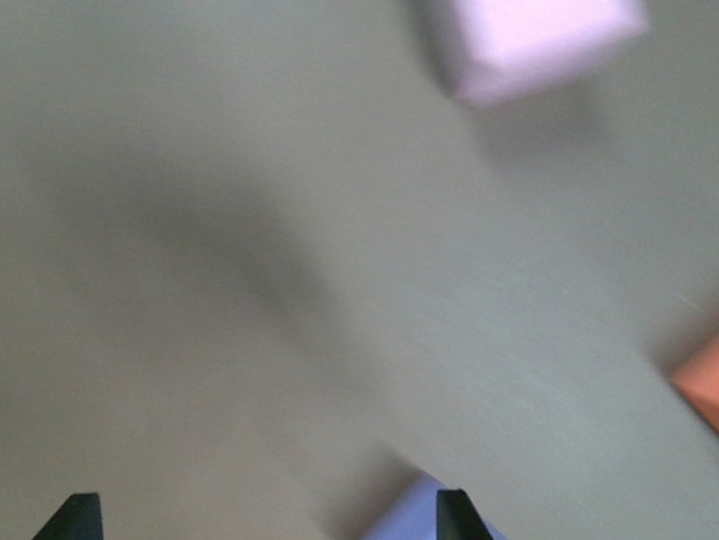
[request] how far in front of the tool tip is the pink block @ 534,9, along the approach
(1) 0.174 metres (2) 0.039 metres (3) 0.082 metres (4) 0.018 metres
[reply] 3
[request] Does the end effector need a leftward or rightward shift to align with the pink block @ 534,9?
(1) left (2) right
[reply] 2
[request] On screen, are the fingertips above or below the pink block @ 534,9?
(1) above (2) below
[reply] 2
